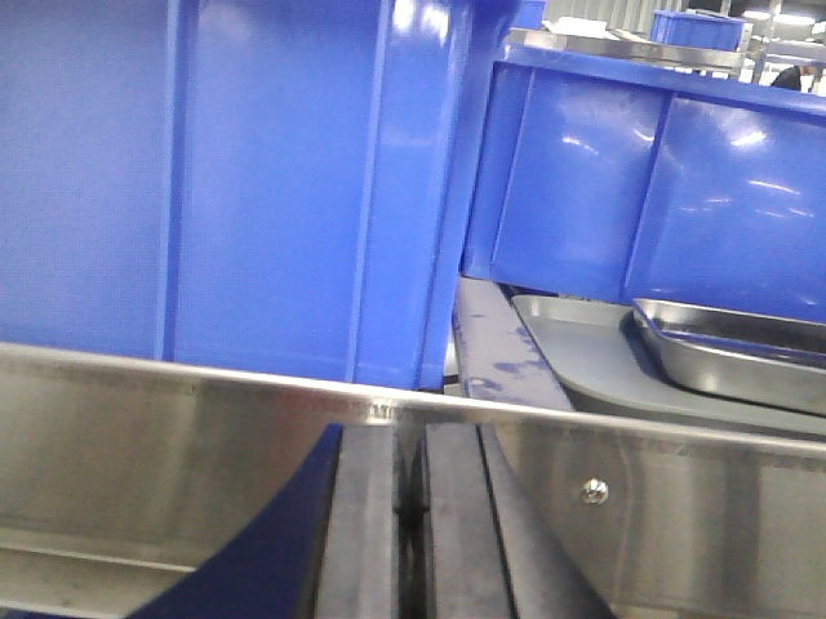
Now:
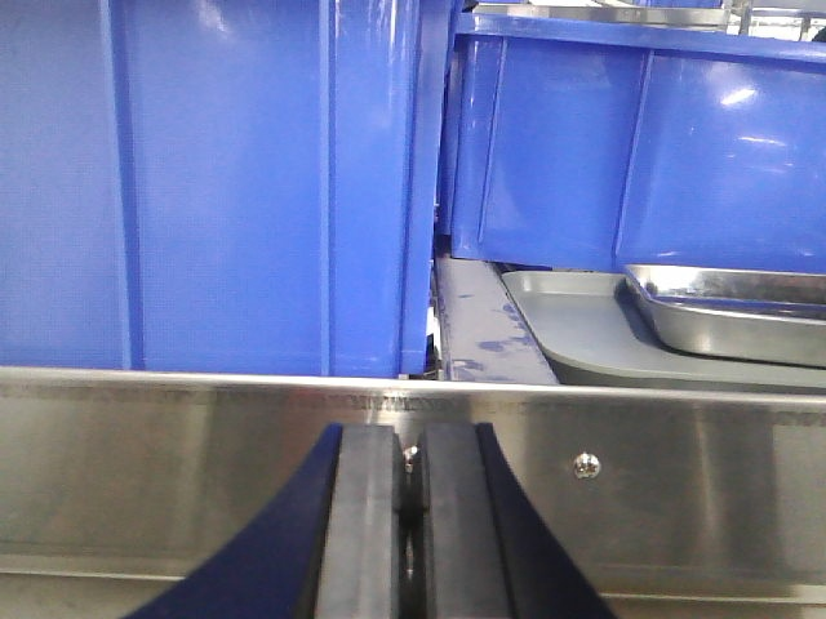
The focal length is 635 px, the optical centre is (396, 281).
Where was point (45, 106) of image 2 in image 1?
[105, 102]
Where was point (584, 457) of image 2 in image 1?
[592, 483]
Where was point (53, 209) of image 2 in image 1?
[102, 201]
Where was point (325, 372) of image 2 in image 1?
[349, 378]
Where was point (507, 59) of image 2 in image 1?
[534, 89]
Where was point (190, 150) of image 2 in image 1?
[240, 155]
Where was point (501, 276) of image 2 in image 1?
[511, 299]
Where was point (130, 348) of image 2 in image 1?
[163, 341]
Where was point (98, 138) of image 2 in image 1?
[153, 137]
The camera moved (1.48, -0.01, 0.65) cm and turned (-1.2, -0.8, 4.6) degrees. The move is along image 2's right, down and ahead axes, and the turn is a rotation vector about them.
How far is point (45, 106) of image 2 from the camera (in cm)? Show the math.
Match in image 1: (105, 102)
Lens distortion: small
With the camera's turn undone = (105, 102) rotated by (1.2, 0.8, -4.6) degrees = (100, 112)
Shift in x = 100 - 45 = 55 px
Pixels from centre = 100 - 396 = -296 px
Depth = (focal length · move right - pixels from centre · move ahead) / shift = (635 · 1.48 - (-296) · 0.65) / 55 = (939.8 - (-192.4)) / 55 = 1132.2 / 55 = 20.6 cm
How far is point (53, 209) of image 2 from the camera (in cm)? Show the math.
Match in image 1: (102, 201)
Lens distortion: small
With the camera's turn undone = (102, 201) rotated by (1.2, 0.8, -4.6) degrees = (106, 211)
Shift in x = 106 - 53 = 53 px
Pixels from centre = 106 - 396 = -290 px
Depth = (focal length · move right - pixels from centre · move ahead) / shift = (635 · 1.48 - (-290) · 0.65) / 53 = (939.8 - (-188.5)) / 53 = 1128.3 / 53 = 21.3 cm
